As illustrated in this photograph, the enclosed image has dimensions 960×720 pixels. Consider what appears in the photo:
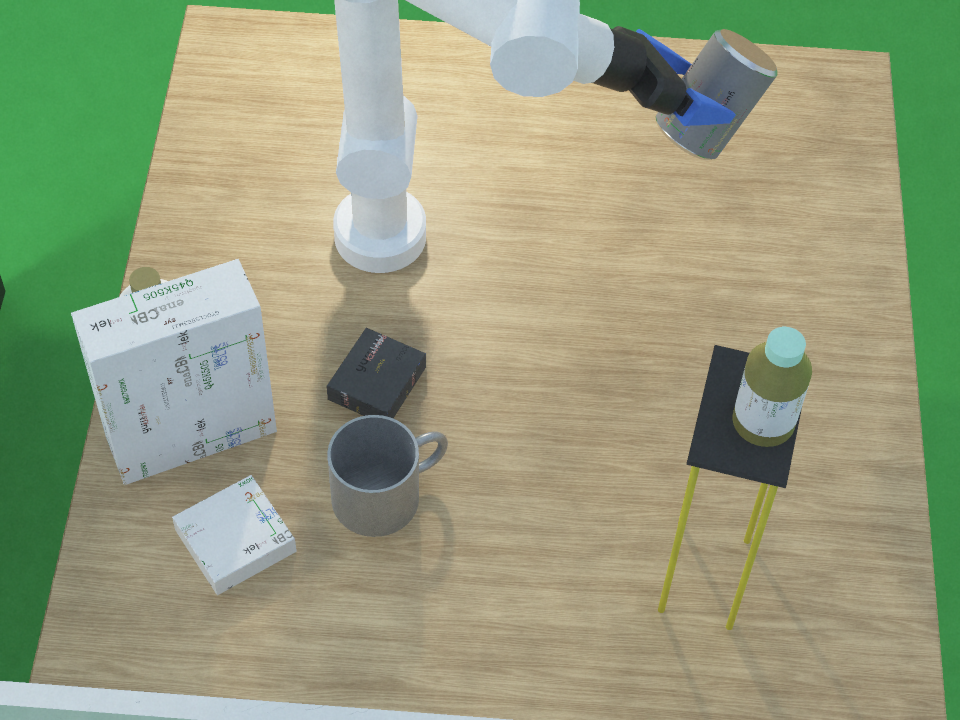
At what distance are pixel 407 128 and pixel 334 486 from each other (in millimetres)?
379

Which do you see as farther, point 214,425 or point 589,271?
point 589,271

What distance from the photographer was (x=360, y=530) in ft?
5.645

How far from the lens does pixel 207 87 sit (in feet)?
6.759

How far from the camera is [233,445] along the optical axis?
1778 millimetres

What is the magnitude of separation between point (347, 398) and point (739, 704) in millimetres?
495

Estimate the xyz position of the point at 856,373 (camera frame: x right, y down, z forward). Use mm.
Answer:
(396, 14, 1852)

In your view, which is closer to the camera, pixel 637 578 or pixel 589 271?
pixel 637 578

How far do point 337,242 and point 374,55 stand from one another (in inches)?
11.70

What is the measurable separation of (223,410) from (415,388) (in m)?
0.213

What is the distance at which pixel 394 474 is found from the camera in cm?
176.3

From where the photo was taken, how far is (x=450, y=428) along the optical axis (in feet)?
5.907

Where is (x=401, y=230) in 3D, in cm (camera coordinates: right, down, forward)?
(-8.5, -14.0, 190.0)

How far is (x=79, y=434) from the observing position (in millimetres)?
2533

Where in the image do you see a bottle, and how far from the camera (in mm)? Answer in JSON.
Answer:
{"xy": [773, 388], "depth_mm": 1388}

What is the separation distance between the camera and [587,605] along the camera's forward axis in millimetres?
1690

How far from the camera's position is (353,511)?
5.559ft

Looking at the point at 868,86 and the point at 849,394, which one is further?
the point at 868,86
